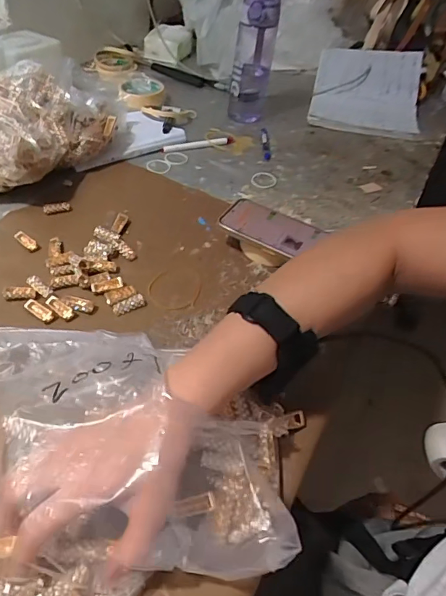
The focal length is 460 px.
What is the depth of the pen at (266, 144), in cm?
82.7
